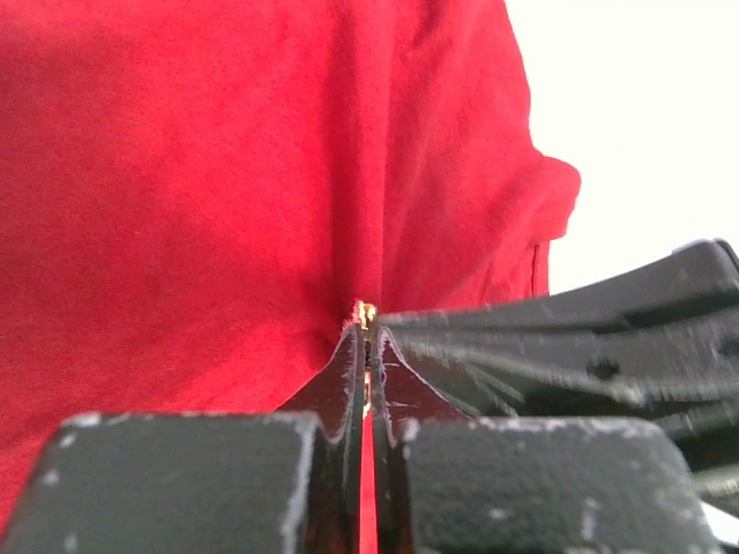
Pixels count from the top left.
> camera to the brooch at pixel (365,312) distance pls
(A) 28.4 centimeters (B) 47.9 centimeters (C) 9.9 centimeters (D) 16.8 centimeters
D
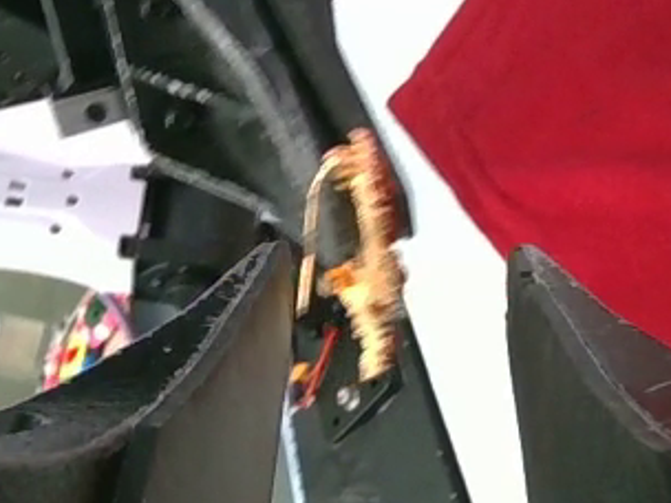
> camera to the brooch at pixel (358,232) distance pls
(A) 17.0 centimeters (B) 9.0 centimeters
A
